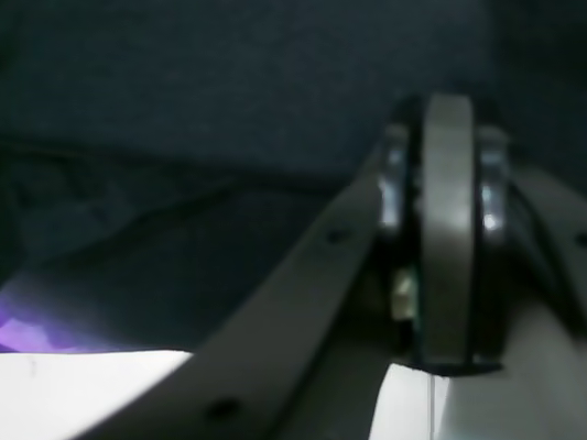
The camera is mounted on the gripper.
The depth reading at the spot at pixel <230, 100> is 17 centimeters.
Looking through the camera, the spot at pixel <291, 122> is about 16 centimeters away.
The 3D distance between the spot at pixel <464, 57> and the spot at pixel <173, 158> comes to 8 centimeters.
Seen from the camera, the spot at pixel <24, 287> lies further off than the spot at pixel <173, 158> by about 3 centimeters.
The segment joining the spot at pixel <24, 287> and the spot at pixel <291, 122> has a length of 10 centimeters.
